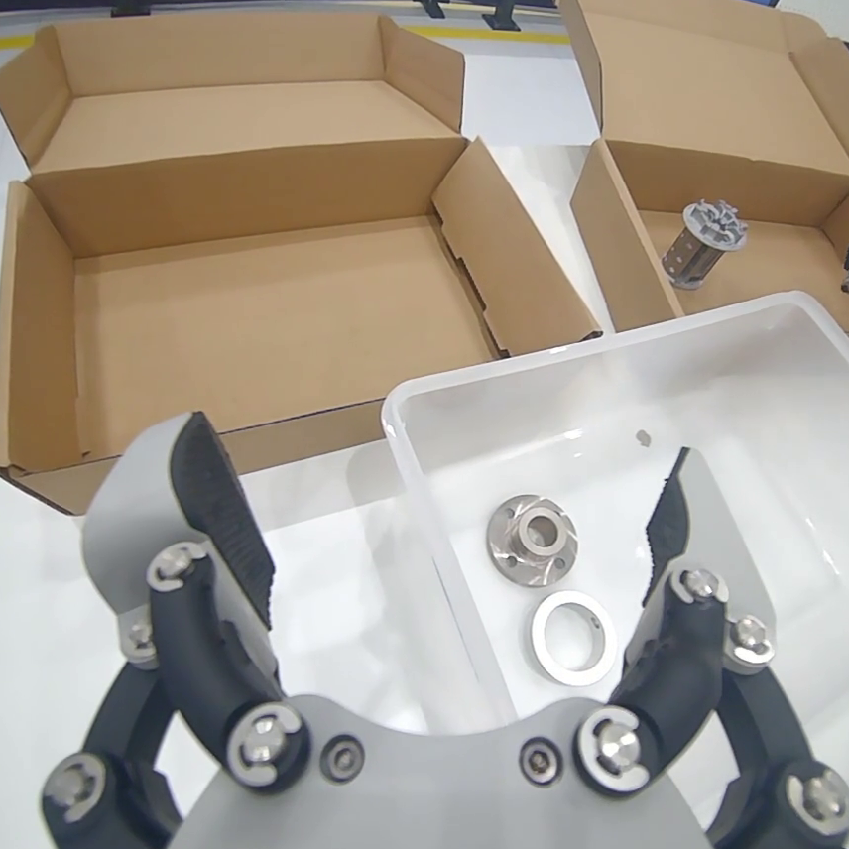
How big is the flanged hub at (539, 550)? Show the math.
Physical span: about 5.8 cm
Edges: (497, 508), (565, 576)
Span in the image = sqrt((565 - 497)^2 + (576 - 508)^2) = 96 px
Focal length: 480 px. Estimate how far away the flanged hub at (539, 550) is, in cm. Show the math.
Depth = focal length * physical span / span in the image = 480 * 5.8 / 96 = 29.0 cm
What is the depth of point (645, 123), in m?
0.414
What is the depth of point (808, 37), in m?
0.494
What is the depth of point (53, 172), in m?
0.300
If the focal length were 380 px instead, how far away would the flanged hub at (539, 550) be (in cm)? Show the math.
Depth = focal length * physical span / span in the image = 380 * 5.8 / 96 = 23.0 cm
